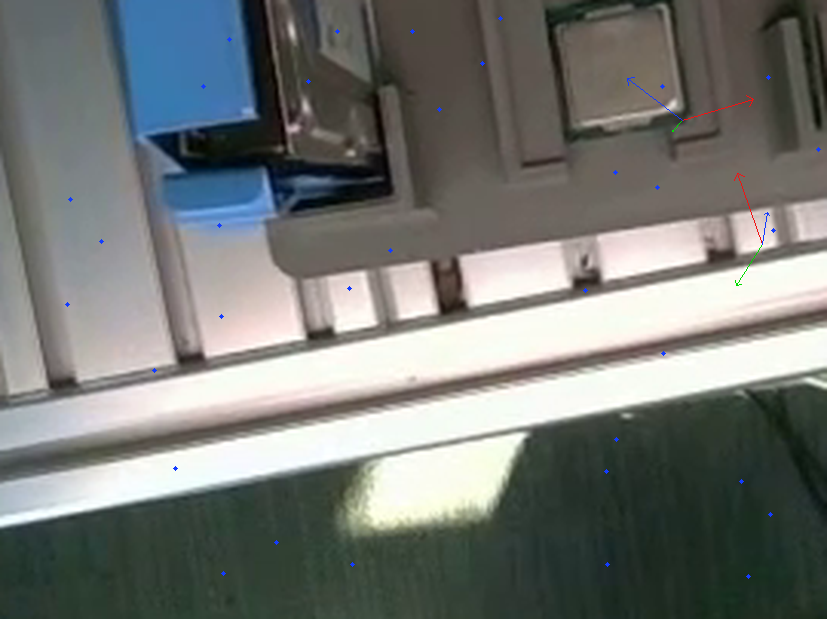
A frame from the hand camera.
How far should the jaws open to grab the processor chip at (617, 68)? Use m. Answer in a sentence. A grasp on the processor chip at (617, 68) requires a jaw opening of about 0.032 m.
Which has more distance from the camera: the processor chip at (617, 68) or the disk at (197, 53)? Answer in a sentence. Given the disk at (197, 53) and the processor chip at (617, 68), the farther one from the lens is the processor chip.
